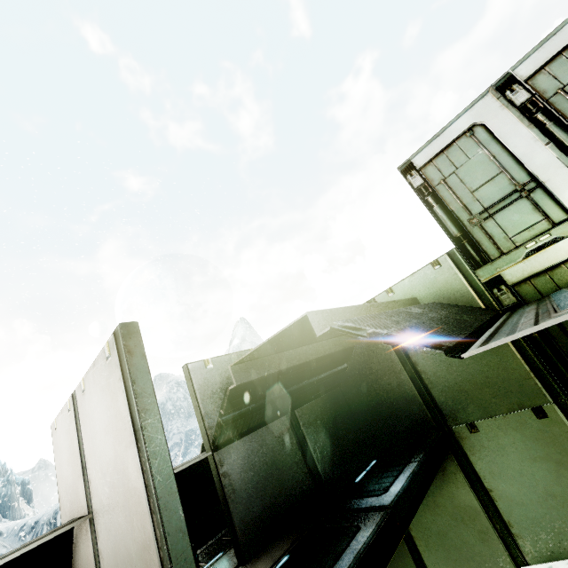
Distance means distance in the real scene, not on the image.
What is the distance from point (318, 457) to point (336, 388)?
1.66 meters

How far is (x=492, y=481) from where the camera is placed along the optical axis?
4.68 m

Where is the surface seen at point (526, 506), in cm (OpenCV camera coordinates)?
(376, 344, 439)

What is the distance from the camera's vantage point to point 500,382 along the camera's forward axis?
15.1ft

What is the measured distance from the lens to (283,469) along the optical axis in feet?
15.1

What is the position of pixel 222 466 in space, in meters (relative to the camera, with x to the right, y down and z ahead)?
(-0.88, 2.59, 4.04)

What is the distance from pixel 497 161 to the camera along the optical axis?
4629 mm

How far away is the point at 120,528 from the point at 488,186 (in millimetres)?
6464

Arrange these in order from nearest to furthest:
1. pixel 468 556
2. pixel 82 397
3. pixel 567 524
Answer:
1. pixel 82 397
2. pixel 567 524
3. pixel 468 556

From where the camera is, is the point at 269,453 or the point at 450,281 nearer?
the point at 269,453

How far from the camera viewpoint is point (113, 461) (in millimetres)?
2525

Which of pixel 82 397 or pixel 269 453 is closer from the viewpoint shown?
pixel 82 397

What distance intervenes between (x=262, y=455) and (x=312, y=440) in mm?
1200

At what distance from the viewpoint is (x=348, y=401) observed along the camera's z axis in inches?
254

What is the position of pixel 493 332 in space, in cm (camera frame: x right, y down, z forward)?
(185, 43, 251)

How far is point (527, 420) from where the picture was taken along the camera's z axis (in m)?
4.38

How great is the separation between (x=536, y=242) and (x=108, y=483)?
6.20 metres

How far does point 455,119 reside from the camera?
4.99 meters

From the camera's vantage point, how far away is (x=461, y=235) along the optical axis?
4996 mm

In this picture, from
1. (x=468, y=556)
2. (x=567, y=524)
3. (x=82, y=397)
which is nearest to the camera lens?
(x=82, y=397)

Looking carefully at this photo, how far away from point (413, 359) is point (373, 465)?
2021mm

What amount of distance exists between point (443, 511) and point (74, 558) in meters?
5.77
